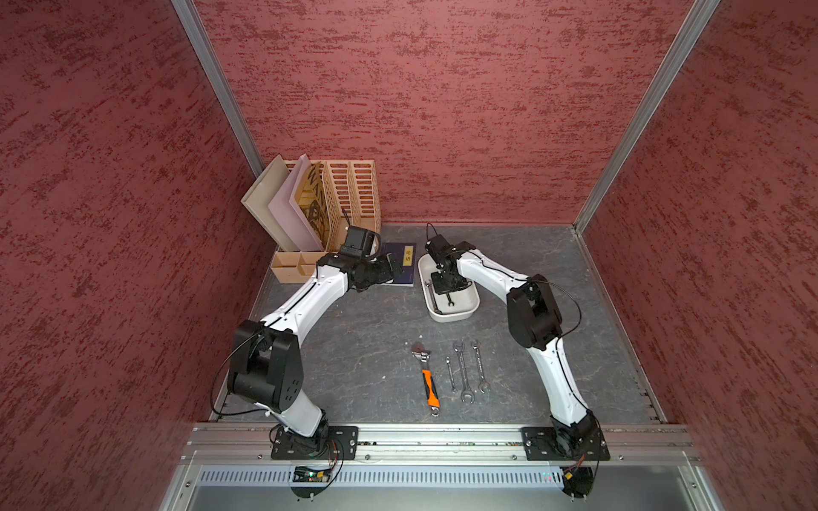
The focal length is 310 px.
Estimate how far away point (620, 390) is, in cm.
84.5
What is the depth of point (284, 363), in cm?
44.0
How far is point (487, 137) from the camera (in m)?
0.97
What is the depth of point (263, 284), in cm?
111.2
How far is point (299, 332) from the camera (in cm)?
48.4
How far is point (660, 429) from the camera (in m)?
0.79
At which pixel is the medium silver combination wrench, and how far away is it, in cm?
(484, 385), 84.4 cm
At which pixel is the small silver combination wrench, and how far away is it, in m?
(454, 388), 0.841 m
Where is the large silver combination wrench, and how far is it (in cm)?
(468, 396), 82.4 cm
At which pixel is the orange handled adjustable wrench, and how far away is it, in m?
(419, 351), 0.895 m
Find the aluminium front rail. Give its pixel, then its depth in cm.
(637, 444), 77.4 cm
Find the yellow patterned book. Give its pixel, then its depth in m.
(312, 200), 1.014 m
